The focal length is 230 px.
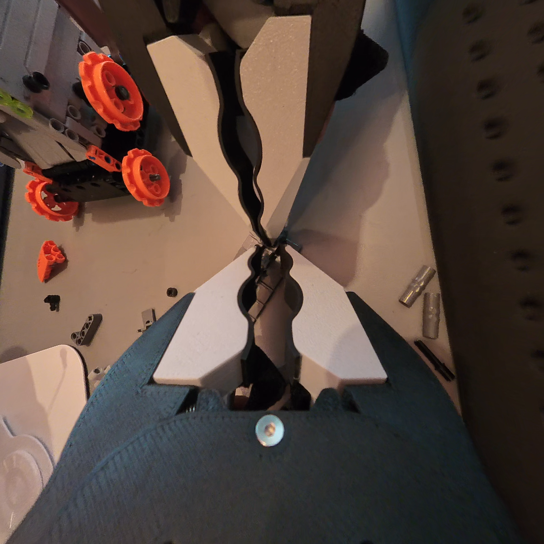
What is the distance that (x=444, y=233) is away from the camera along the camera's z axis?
12.2 cm

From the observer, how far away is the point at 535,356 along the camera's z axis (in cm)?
9.9

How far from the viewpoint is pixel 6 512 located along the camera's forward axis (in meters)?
0.202

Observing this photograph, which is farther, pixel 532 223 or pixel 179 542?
pixel 532 223

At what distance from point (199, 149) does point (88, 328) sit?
193 mm

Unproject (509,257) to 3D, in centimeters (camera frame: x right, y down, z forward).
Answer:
(10.9, -0.7, 10.5)

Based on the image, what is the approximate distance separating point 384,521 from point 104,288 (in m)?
0.243

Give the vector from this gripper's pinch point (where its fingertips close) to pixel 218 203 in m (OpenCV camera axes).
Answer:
(-0.042, -0.038, 0.028)

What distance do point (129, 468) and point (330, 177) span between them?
0.165 m

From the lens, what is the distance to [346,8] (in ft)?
0.209

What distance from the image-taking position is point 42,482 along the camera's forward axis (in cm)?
19.7

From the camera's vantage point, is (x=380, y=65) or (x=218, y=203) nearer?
(x=380, y=65)

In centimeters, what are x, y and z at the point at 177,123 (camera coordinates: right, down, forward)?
(-4.2, -6.7, 10.3)

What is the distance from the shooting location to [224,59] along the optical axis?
0.088 meters

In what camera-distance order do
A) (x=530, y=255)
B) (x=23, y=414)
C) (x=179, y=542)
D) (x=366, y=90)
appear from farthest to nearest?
(x=23, y=414), (x=366, y=90), (x=530, y=255), (x=179, y=542)

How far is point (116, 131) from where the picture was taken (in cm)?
17.2

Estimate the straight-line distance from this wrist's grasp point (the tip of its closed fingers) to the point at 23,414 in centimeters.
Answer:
29.3

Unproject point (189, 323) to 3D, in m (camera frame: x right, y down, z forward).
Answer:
(-0.029, 0.018, 0.080)

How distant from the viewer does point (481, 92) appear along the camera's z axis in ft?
0.375

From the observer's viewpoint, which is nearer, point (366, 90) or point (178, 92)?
point (178, 92)

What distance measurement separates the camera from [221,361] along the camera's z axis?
0.220 feet

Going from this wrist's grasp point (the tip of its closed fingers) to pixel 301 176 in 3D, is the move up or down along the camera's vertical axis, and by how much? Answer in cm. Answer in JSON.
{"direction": "up", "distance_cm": 2.9}

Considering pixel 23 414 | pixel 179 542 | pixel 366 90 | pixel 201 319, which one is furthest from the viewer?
pixel 23 414

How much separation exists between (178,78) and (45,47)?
4.10 inches

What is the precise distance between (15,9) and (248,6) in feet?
0.416

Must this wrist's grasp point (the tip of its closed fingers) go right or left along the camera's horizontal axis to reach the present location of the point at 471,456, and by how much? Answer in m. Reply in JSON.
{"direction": "right", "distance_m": 0.042}

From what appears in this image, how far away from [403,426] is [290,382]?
10.1cm
